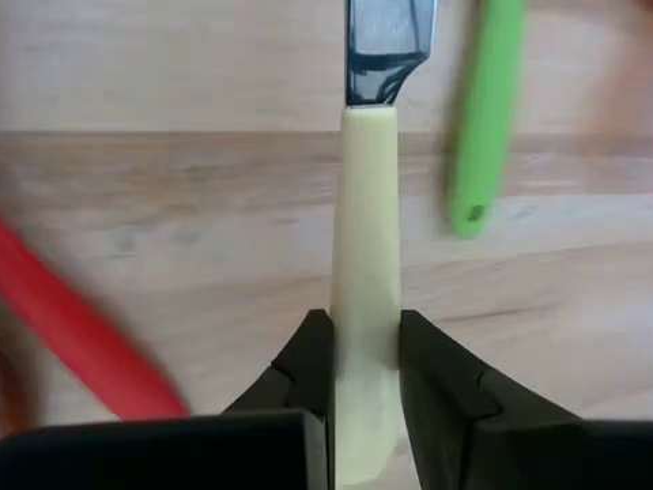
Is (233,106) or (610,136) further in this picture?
(610,136)

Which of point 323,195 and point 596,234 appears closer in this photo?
point 323,195

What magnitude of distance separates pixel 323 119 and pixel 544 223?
99 mm

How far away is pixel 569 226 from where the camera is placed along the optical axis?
0.573 feet

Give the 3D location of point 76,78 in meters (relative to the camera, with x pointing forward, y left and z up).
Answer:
(0.103, 0.059, 0.039)

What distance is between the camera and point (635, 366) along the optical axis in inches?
8.99

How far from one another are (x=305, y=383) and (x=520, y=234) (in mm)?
128

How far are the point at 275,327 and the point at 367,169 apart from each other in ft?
0.25

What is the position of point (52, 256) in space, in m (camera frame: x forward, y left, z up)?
(0.116, 0.073, -0.003)

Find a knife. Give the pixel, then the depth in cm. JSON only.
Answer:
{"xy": [367, 204], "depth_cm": 8.9}

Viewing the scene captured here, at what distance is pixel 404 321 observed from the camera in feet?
0.32

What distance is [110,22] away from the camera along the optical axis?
0.10 m

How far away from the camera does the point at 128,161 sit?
0.373 ft

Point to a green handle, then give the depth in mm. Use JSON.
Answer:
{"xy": [483, 123], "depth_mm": 134}

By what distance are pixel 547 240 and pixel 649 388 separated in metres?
0.14

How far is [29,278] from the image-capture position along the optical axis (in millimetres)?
108

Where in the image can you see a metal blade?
(389, 49)

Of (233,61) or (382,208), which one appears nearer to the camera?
(382,208)

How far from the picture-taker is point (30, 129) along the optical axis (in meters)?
0.10

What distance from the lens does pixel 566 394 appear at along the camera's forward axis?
216 mm
